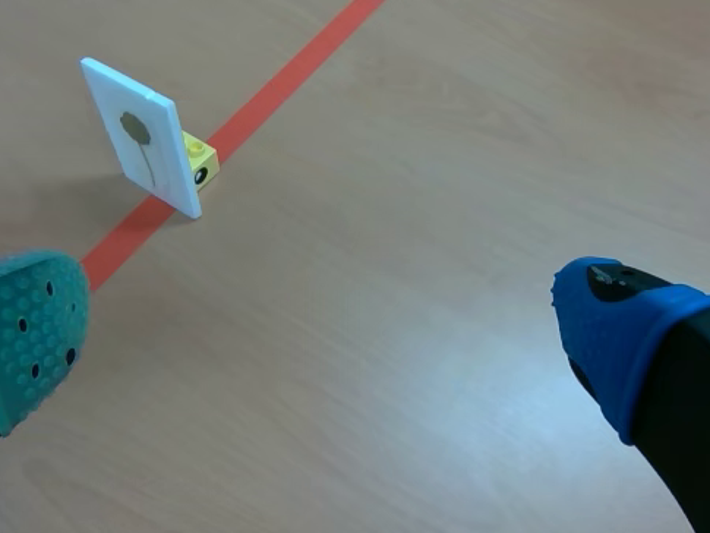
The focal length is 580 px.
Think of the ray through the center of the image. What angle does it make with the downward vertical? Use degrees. about 30 degrees
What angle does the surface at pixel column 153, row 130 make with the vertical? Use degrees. about 0 degrees
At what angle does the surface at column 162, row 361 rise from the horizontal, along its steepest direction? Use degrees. about 0 degrees
